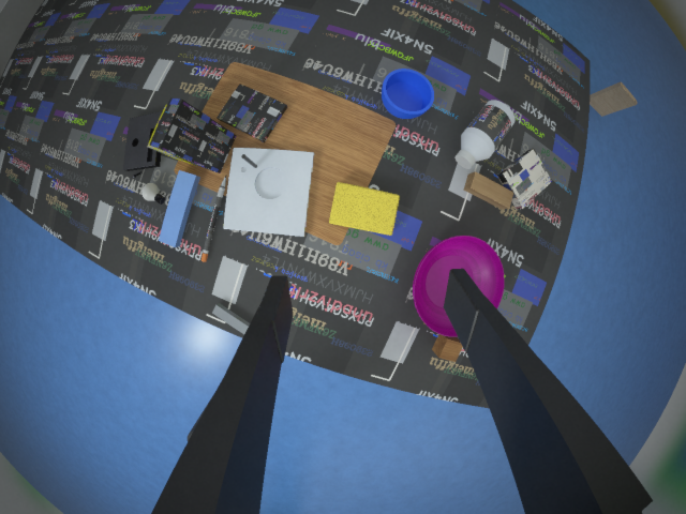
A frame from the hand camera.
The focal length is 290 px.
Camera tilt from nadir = 7 deg
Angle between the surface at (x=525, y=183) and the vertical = 90 deg
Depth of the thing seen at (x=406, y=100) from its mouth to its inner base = 3.2 cm
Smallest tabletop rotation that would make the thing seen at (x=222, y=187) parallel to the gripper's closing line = 71 deg
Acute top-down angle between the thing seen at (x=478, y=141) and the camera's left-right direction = 50 deg
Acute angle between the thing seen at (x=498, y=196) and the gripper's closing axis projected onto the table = 22 deg
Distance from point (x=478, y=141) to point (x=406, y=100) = 13.3 cm
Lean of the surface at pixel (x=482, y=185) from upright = 89 deg
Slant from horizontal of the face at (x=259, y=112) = 0 deg
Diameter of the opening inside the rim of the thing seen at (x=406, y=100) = 7.2 cm
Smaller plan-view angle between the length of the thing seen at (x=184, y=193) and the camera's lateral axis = 70 deg
